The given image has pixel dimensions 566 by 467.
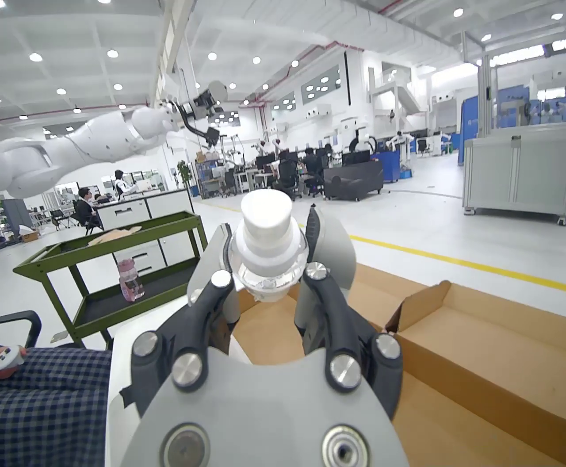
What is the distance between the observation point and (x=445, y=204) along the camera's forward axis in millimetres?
2565

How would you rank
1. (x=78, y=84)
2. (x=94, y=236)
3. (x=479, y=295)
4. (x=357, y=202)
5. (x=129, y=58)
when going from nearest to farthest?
(x=479, y=295) < (x=94, y=236) < (x=357, y=202) < (x=129, y=58) < (x=78, y=84)

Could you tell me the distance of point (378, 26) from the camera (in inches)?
127.99

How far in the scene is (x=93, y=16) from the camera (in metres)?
3.04

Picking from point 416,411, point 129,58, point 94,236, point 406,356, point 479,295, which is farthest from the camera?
point 129,58

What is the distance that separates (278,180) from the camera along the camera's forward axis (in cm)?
455.1

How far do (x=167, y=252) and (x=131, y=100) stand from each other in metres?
7.00

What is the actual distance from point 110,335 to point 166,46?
5190 millimetres

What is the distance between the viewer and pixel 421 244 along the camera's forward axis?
1791 millimetres

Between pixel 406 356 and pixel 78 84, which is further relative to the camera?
pixel 78 84

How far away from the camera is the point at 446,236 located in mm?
1820

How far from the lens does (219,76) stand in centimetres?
551.2

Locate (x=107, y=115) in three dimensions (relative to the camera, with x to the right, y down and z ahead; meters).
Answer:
(-0.442, -0.288, 0.523)

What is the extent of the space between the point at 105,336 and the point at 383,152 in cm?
459.9

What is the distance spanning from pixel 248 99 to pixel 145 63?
8.814 feet

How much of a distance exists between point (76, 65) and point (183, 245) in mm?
5505

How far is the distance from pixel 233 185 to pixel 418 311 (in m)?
5.79

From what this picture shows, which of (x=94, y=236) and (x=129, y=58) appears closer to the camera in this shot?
(x=94, y=236)

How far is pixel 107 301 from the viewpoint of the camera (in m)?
1.06

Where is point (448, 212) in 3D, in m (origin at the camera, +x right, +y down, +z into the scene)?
(1.941, -0.152, 2.299)

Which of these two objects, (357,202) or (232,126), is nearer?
(357,202)

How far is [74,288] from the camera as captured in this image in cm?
211.6

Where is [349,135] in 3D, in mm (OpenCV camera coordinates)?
(1451, -1817, 4167)
